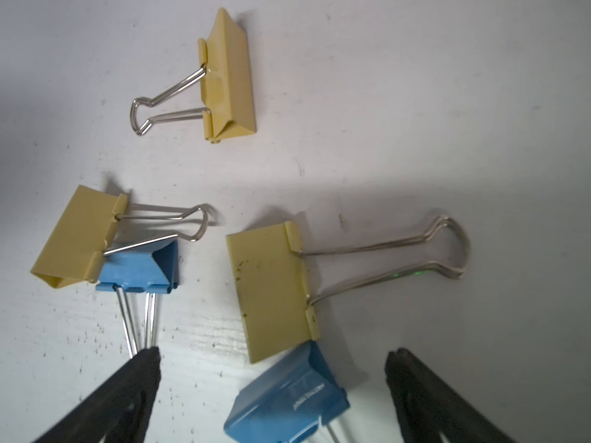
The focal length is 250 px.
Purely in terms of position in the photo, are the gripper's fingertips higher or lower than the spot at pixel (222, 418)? Higher
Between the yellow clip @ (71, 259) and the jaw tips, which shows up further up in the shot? The yellow clip @ (71, 259)
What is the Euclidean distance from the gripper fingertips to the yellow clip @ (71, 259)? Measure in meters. 0.109 m
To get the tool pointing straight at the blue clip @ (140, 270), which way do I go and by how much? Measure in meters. Left: 0.071 m, up: 0.005 m
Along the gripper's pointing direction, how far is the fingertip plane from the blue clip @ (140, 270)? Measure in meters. 0.046 m
